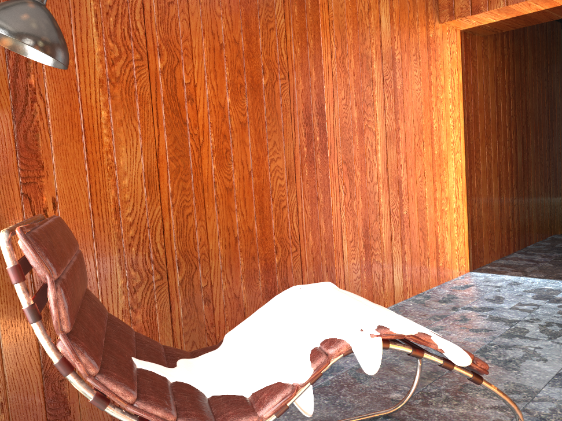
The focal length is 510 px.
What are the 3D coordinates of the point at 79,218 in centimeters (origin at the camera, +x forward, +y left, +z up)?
(191, 75, -3)

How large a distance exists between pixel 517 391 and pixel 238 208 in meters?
1.43

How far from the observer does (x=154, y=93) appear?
2.13 meters

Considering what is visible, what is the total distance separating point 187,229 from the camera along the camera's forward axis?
88.8 inches

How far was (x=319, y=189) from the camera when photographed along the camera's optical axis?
2.88 meters

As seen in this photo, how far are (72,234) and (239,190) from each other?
3.37 ft

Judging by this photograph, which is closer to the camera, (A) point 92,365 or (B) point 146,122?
(A) point 92,365

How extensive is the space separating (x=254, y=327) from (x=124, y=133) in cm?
94

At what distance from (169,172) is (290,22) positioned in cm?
110

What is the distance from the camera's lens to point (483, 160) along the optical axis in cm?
440

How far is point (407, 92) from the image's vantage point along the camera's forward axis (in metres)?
3.52

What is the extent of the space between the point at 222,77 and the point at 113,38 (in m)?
0.54

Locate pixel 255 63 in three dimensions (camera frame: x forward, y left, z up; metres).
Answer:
(2.53, 0.13, 0.72)

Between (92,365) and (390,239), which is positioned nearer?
(92,365)

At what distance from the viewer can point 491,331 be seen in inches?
110

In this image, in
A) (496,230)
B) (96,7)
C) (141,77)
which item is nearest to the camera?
(96,7)

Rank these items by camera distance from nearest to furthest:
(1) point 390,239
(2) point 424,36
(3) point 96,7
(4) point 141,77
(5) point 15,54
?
1. (5) point 15,54
2. (3) point 96,7
3. (4) point 141,77
4. (1) point 390,239
5. (2) point 424,36

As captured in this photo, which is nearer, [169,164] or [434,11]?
[169,164]

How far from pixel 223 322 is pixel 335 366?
578mm

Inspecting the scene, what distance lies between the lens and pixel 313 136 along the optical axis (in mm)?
2840

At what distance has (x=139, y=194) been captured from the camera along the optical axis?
82.1 inches

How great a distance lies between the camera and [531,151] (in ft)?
17.1

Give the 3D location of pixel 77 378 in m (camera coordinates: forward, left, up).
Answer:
(1.11, 0.44, -0.36)
